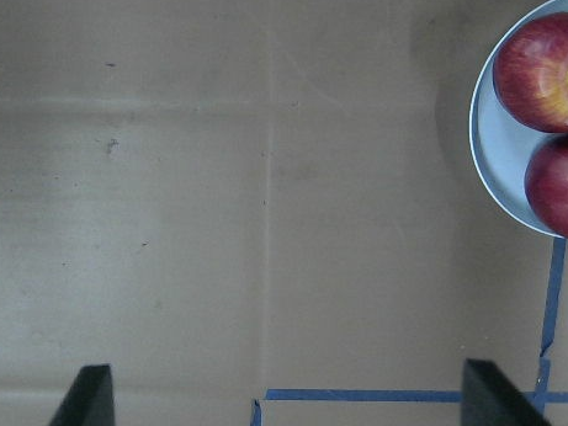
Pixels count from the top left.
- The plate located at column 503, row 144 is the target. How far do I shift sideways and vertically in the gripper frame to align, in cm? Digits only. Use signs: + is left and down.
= [-18, -5]
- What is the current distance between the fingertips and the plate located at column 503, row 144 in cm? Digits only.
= 33
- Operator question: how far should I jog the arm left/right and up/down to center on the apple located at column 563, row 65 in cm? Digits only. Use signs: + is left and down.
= [-19, -10]
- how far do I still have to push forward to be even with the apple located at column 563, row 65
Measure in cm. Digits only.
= 20
